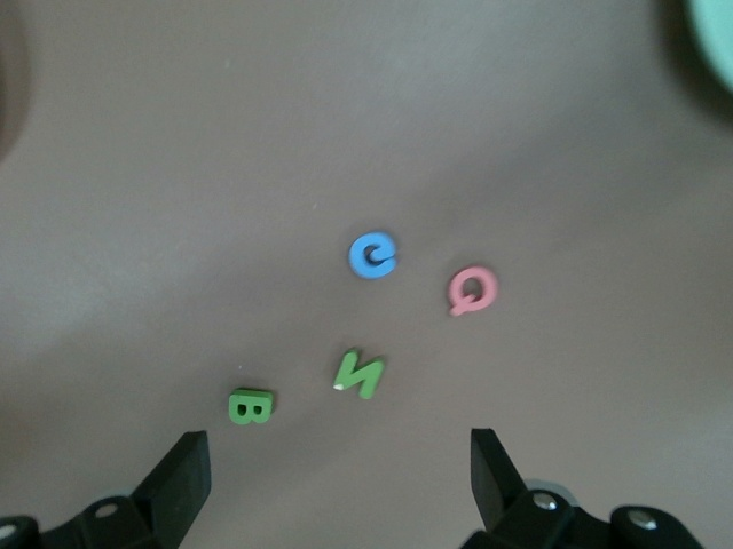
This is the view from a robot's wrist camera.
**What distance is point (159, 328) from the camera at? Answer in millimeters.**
323 mm

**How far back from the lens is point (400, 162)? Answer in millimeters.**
301 mm

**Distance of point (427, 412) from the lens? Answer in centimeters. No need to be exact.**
35 cm

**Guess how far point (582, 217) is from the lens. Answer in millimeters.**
313 mm

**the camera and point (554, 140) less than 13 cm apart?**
no

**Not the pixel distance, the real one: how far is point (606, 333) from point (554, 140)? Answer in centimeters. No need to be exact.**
15 cm

